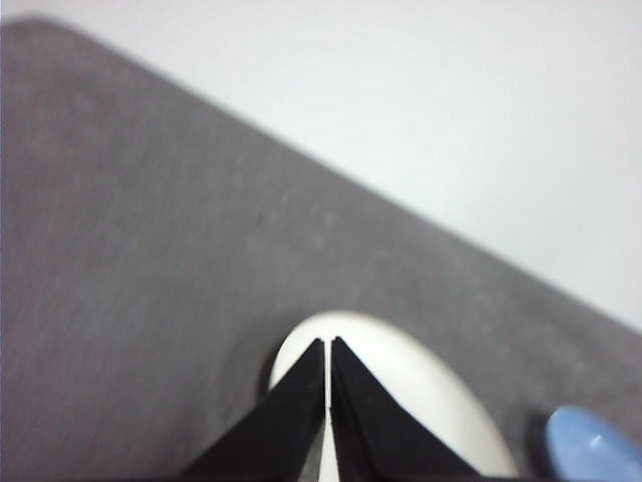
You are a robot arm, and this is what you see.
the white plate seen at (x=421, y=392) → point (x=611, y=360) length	19.8 inches.
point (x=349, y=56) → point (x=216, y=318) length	19.1 inches.
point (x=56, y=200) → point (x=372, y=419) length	13.3 inches.
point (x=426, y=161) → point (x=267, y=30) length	12.6 inches.
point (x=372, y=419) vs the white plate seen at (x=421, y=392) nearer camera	Point (x=372, y=419).
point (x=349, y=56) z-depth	26.3 inches.
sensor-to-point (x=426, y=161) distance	30.0 inches.
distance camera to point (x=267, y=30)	25.3 inches.
